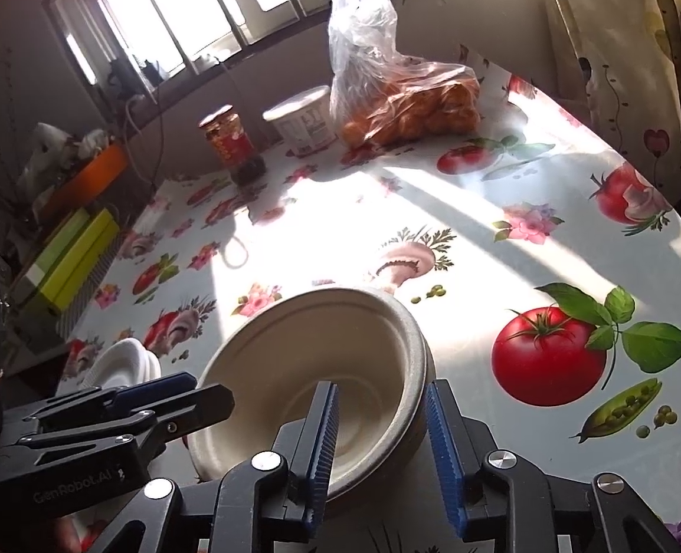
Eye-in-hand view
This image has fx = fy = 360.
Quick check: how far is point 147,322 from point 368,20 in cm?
45.1 centimetres
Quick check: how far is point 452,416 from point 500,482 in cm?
2.8 centimetres
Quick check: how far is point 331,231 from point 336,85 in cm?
24.4 centimetres
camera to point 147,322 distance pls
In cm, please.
42.5 centimetres
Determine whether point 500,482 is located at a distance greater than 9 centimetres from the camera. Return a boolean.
false
